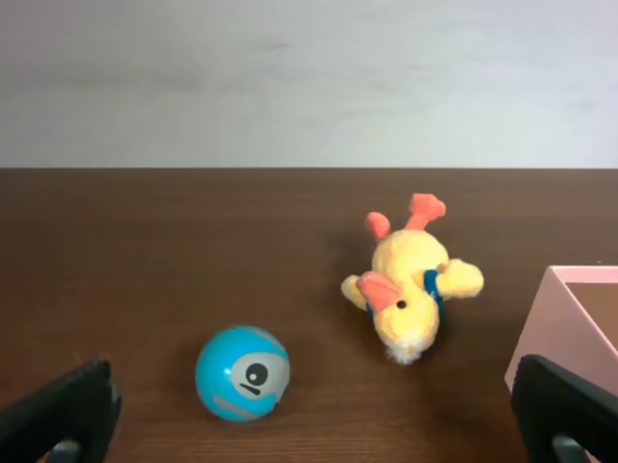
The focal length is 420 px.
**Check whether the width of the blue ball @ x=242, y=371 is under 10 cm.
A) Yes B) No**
A

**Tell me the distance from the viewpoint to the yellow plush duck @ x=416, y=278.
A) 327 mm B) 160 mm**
A

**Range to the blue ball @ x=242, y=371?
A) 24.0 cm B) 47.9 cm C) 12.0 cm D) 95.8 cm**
A

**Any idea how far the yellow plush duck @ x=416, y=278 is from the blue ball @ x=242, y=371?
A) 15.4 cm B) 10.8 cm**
A

